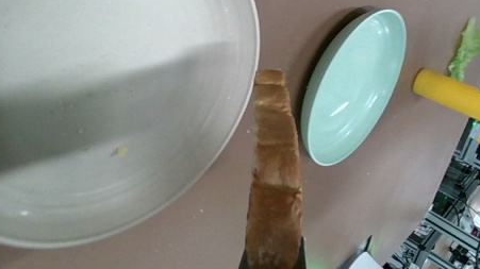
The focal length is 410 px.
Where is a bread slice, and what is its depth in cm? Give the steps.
Pixel: (275, 202)
Opposite edges: (252, 178), (300, 180)
Size in pixels = sqrt((300 - 252)**2 + (180 - 178)**2) = 48 px
True size ~ 1.6 cm
Distance from the camera = focal length * true size / size in pixels = 410 * 1.6 / 48 = 13.7 cm
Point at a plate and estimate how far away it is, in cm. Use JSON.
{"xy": [110, 39], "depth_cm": 23.6}
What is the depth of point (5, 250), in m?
0.240
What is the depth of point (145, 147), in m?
0.290
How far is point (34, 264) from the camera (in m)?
0.261
